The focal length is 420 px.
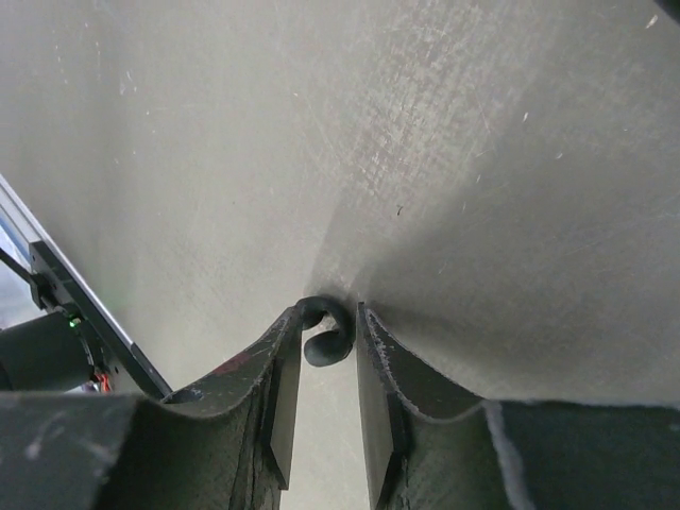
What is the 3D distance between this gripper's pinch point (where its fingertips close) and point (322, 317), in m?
0.01

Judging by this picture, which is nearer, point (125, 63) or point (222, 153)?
point (222, 153)

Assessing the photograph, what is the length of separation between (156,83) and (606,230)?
18.7 centimetres

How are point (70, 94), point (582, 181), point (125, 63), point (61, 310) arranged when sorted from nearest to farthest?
point (582, 181)
point (125, 63)
point (70, 94)
point (61, 310)

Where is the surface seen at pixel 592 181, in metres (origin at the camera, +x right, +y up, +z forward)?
(0.058, 0.018, 0.095)

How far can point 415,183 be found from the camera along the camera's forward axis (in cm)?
12.3

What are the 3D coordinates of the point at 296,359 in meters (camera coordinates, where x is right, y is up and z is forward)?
(-0.013, -0.031, 0.129)

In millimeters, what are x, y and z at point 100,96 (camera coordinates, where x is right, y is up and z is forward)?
(-131, 89, 225)

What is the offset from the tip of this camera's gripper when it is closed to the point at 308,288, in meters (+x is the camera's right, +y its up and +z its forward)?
(-0.009, 0.008, 0.017)

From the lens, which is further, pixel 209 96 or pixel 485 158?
pixel 209 96

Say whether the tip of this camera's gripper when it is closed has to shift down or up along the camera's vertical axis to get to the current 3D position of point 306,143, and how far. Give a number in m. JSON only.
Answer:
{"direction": "up", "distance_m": 0.060}

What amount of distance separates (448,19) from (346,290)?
0.09 meters

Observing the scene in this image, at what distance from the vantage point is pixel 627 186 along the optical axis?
0.298 feet

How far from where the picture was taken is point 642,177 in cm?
8.9

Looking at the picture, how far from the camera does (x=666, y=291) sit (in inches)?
3.62

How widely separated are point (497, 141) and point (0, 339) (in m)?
0.34

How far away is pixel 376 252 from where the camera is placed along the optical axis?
0.14 meters

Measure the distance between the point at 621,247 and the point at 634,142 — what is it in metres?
0.02

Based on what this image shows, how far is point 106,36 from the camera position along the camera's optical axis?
8.00 inches

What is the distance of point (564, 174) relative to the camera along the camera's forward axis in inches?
3.84

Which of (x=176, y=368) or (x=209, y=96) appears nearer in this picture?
(x=209, y=96)

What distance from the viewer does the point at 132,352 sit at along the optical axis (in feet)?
1.00

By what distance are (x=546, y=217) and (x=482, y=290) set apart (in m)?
0.03

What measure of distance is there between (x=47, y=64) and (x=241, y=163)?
184 mm

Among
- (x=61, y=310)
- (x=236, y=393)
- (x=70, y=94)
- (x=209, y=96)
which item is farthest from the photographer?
(x=61, y=310)

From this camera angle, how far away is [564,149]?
3.78 inches

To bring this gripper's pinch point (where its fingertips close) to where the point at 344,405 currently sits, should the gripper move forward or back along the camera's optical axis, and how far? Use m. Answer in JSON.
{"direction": "forward", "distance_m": 0.025}
